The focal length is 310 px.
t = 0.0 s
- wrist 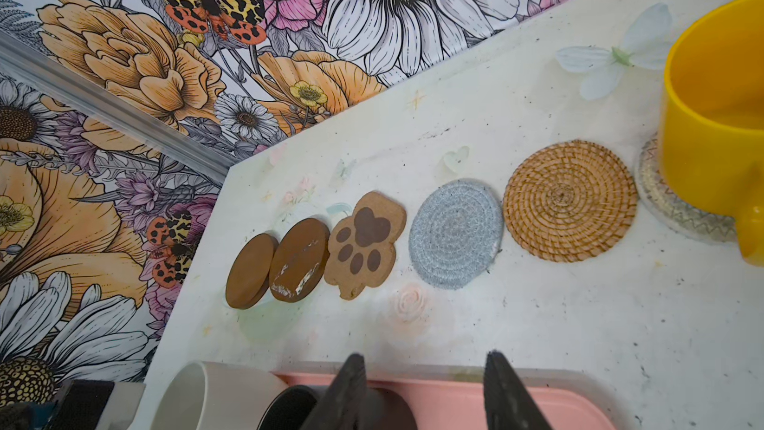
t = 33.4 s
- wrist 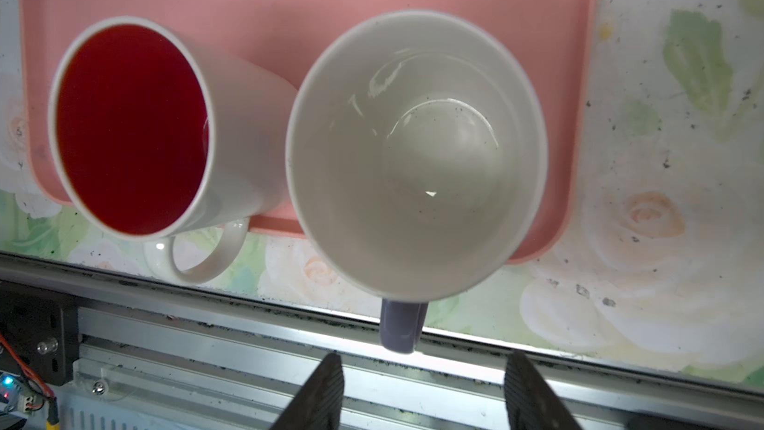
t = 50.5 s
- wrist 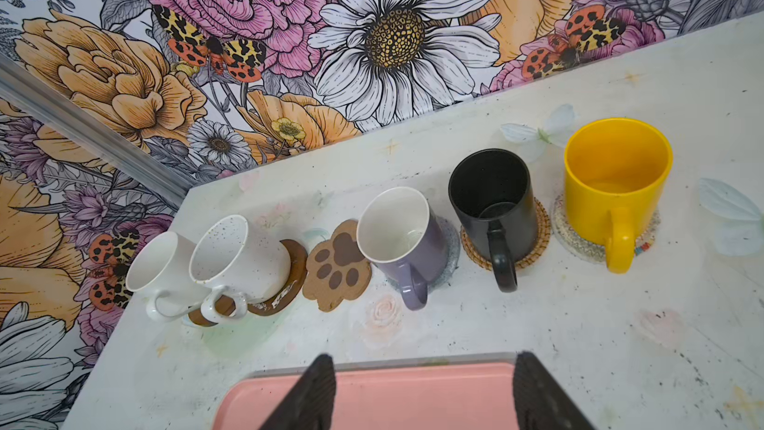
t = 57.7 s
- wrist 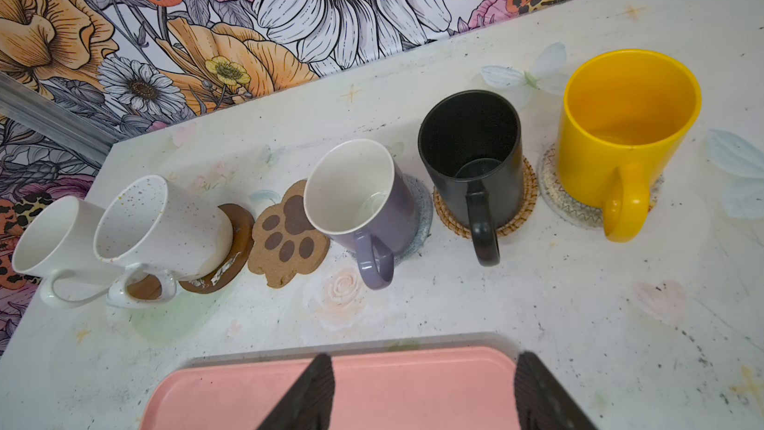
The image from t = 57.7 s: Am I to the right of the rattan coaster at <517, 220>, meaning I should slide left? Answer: no
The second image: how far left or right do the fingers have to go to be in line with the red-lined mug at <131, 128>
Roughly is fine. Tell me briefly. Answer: I'd say 6 inches to the left.
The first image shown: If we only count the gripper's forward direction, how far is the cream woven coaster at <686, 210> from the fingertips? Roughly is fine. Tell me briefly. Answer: 5 inches along the approach axis.
